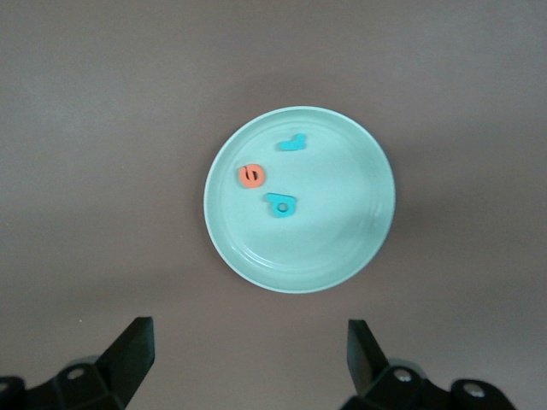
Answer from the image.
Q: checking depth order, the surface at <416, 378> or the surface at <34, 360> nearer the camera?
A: surface at <416, 378>
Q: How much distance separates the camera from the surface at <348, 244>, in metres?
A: 0.374
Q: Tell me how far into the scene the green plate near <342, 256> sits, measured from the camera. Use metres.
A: 0.375
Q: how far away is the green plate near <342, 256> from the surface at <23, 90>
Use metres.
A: 0.369
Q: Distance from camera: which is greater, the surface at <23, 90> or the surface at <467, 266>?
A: surface at <467, 266>
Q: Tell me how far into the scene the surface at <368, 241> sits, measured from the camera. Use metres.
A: 0.365
